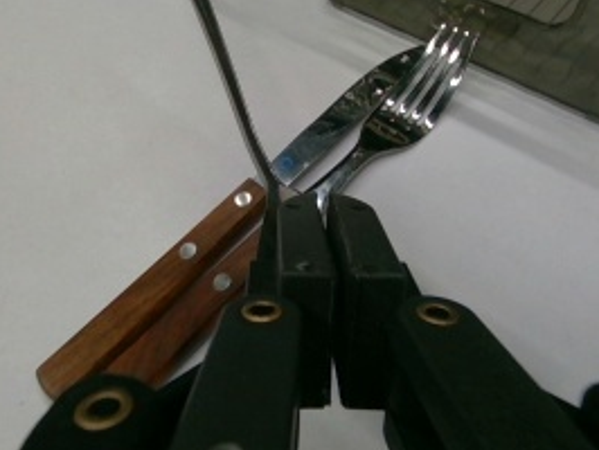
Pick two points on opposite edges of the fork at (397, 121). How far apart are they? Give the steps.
Physical span: about 2.2 cm
Endpoints: (379, 106), (419, 138)
Span in pixels = sqrt((419 - 379)^2 + (138 - 106)^2) = 51 px
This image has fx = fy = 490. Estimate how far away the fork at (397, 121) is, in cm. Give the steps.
Depth = focal length * physical span / span in pixels = 490 * 2.2 / 51 = 21.1 cm
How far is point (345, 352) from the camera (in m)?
0.08
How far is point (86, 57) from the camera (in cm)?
25.2
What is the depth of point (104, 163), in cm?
20.9
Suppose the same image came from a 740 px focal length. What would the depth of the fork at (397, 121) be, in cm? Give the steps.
Depth = focal length * physical span / span in pixels = 740 * 2.2 / 51 = 31.9 cm
